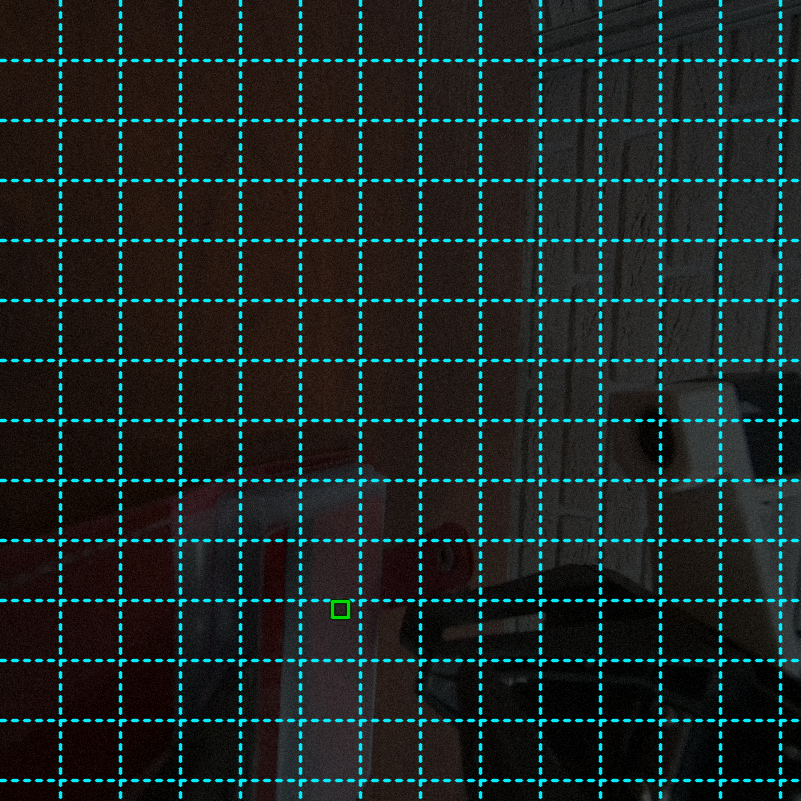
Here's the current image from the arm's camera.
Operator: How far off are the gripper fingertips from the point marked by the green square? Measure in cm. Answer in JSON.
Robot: {"value_cm": 2.9}
